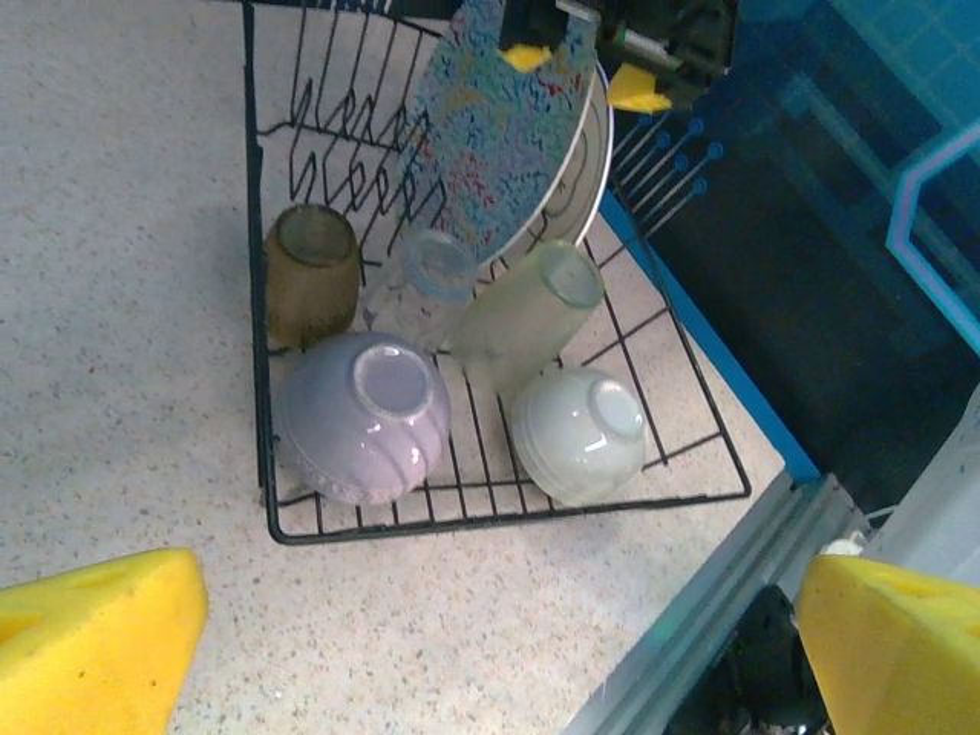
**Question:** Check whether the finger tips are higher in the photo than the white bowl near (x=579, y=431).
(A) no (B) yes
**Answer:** (A) no

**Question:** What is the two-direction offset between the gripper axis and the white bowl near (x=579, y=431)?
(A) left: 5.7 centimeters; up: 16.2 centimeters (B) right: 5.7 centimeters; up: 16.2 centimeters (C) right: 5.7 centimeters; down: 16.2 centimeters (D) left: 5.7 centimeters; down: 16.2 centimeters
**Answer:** (C) right: 5.7 centimeters; down: 16.2 centimeters

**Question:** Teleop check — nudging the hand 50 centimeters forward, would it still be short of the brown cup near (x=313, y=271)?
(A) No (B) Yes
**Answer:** (A) No

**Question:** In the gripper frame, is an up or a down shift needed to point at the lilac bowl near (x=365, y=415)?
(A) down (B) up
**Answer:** (A) down

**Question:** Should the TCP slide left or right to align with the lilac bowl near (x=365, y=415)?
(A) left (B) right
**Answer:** (A) left

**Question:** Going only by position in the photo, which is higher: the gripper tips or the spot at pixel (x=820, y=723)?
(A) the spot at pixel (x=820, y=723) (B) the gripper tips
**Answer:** (B) the gripper tips

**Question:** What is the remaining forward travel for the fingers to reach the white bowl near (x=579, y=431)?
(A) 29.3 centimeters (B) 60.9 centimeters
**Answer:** (A) 29.3 centimeters

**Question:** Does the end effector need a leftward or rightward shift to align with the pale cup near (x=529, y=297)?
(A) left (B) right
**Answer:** (B) right

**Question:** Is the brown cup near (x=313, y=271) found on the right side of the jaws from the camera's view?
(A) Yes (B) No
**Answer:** (B) No

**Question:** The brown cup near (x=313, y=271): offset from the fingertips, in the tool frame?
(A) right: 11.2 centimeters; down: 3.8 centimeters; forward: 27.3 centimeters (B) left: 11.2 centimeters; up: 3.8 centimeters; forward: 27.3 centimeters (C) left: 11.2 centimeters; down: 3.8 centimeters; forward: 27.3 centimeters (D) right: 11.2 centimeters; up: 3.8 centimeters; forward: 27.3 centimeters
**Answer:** (C) left: 11.2 centimeters; down: 3.8 centimeters; forward: 27.3 centimeters

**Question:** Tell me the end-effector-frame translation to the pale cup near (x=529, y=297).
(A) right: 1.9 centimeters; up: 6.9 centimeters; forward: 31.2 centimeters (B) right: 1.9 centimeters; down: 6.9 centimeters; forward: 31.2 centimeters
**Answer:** (B) right: 1.9 centimeters; down: 6.9 centimeters; forward: 31.2 centimeters

